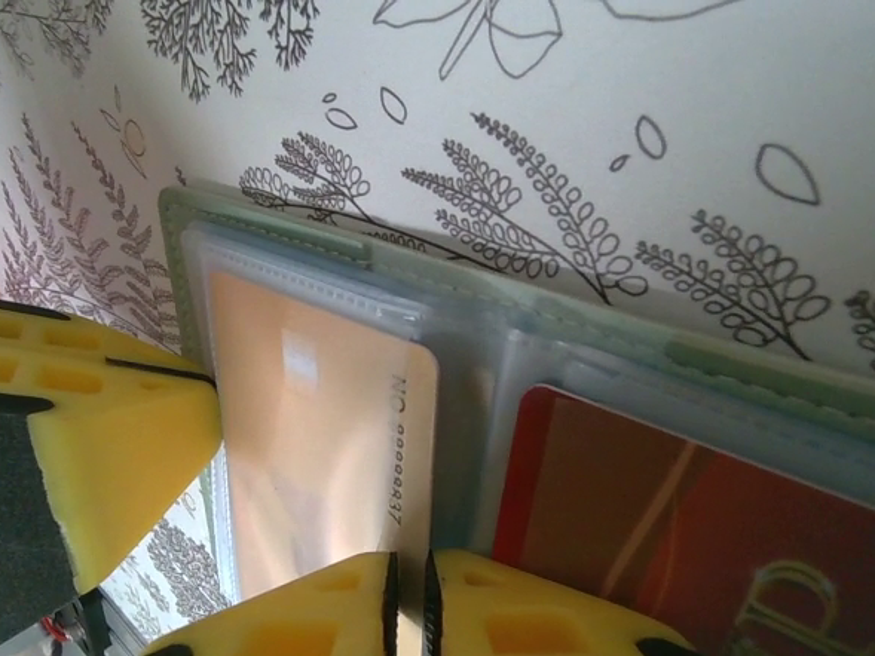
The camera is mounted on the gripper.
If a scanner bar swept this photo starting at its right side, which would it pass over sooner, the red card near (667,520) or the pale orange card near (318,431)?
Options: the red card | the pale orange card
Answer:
the red card
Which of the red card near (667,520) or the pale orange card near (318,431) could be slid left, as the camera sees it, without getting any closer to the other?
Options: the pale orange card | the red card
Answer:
the pale orange card
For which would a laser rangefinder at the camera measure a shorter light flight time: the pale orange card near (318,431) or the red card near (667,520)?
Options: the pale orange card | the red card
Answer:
the red card
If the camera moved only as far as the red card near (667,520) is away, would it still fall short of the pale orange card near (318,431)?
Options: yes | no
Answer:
yes
